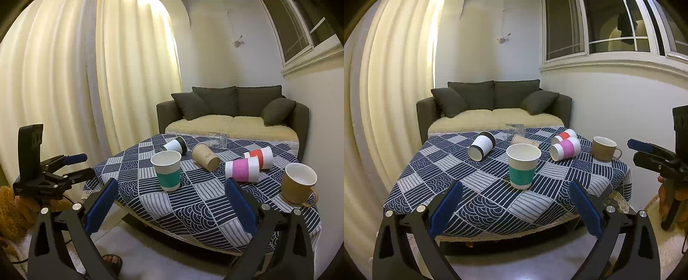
- the pink-banded cup @ [565, 148] depth from viewpoint: 16.0 inches.
- camera-to-green-banded paper cup @ [523, 167] distance: 10.5 inches.
- which farther the spot at pixel [567, 83] or the patterned tablecloth @ [481, 194]: The spot at pixel [567, 83].
- point-to-point distance the green-banded paper cup @ [523, 167]–the pink-banded cup @ [565, 148]: 8.0 inches.
- the spot at pixel [533, 44] distance from lens: 54.4 inches.
- the patterned tablecloth @ [481, 194] to the brown mug @ [603, 148] dist: 16.4 inches.
- closer to viewer the dark sofa @ [494, 103] vs the black-and-white cup @ [482, 146]: The black-and-white cup.
